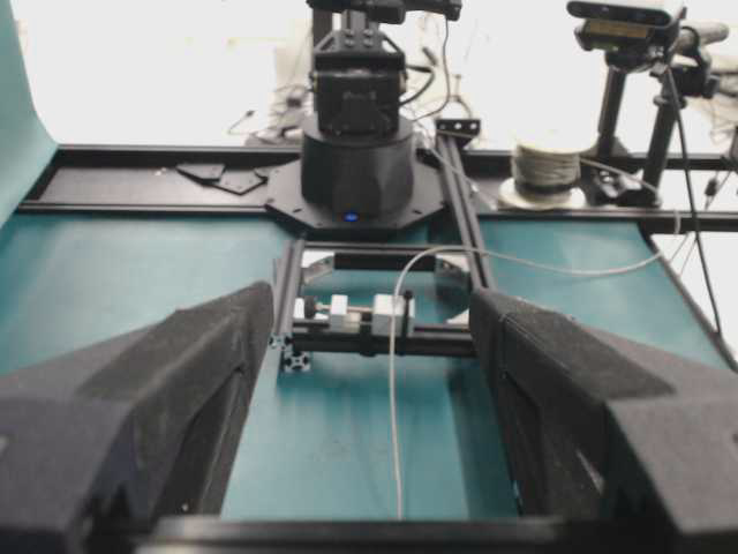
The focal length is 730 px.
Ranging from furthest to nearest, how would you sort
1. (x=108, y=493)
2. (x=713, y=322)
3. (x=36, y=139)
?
1. (x=36, y=139)
2. (x=713, y=322)
3. (x=108, y=493)

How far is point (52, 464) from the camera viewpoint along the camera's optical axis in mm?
89

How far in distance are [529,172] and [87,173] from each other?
0.531 m

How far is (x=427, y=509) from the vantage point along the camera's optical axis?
1.553 feet

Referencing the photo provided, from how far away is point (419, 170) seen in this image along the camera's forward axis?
0.875 m

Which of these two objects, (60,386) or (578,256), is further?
(578,256)

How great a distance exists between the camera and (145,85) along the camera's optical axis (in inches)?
47.31

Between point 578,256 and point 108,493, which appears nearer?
point 108,493

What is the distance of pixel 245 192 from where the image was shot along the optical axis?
859 millimetres

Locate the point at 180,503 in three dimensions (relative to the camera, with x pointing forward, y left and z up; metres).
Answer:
(0.123, 0.030, -0.039)

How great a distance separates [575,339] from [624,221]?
2.452 feet

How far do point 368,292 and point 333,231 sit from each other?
0.325 feet

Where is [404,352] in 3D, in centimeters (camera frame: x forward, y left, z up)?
(58.1, -3.7, -6.4)

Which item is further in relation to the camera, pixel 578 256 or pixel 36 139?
pixel 36 139

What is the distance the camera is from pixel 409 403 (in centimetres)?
56.0

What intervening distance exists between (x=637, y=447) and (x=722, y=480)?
11 mm

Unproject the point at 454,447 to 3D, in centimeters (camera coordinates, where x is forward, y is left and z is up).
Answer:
(52.2, -7.0, -12.4)

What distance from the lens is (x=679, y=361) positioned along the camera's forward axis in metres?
0.109

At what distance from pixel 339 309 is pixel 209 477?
44.8 cm

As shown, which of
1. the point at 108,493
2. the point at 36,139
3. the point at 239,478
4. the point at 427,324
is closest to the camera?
the point at 108,493

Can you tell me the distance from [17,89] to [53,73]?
47.3 centimetres

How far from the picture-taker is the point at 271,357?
1.970 ft

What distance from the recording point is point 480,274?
665mm
